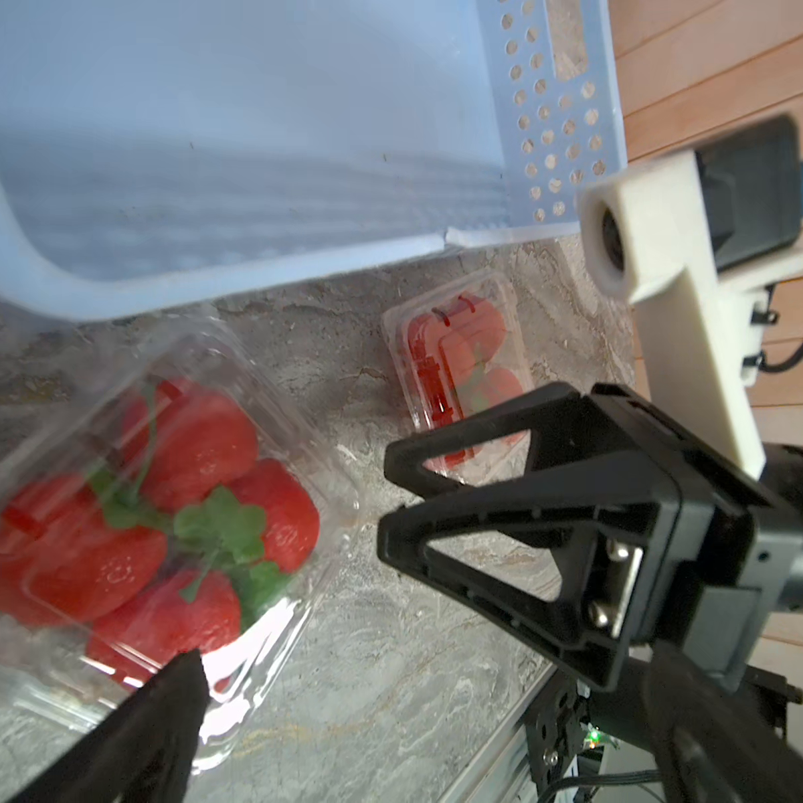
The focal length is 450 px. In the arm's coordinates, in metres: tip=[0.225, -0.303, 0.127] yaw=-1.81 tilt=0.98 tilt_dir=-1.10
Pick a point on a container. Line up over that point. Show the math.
Container: pixel (58, 595)
Going straight down, the gripper lands at: (247, 594)
Error right in the picture ≈ -0.048 m
Error up in the picture ≈ 0.009 m
Picture right, in the arm's axes = (cos(yaw), sin(yaw)) = (cos(-1.81), sin(-1.81)) = (-0.237, -0.972)
Picture up, in the arm's axes = (-sin(yaw), cos(yaw)) = (0.972, -0.237)
Move = error right × picture right + error up × picture up = -0.048 × (-0.237, -0.972) + 0.009 × (0.972, -0.237) = (0.020, 0.045) m
Goal = tip + move = (0.225, -0.303) + (0.020, 0.045) = (0.245, -0.258) m
Length of the move = √(0.020² + 0.045²) = 0.049 m
Lined up already (within 0.02 m)? 0.049 ≥ 0.02, so no
